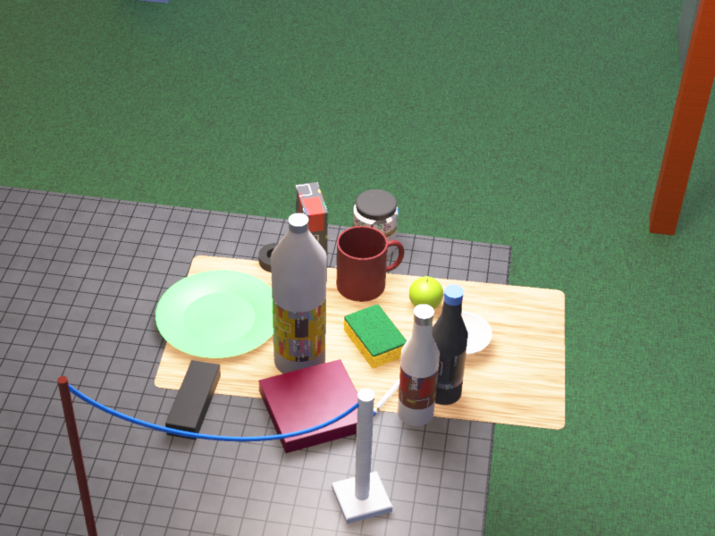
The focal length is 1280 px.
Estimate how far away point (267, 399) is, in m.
2.072
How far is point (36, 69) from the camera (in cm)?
403.3
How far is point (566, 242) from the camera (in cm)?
348.5
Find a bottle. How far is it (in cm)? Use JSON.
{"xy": [418, 371], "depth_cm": 198.7}
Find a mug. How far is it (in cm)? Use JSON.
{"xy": [367, 271], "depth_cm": 223.5}
